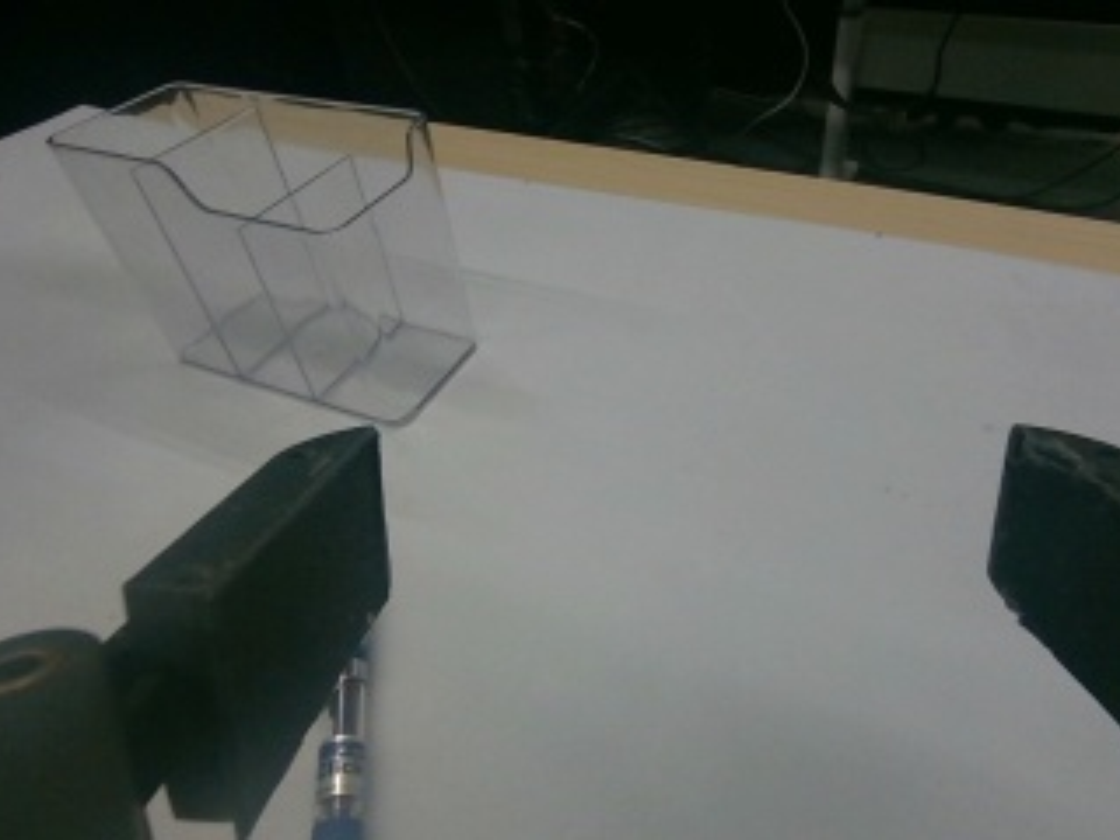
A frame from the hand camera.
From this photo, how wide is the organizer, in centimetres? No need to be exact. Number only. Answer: 13
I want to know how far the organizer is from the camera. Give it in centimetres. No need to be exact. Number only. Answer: 26
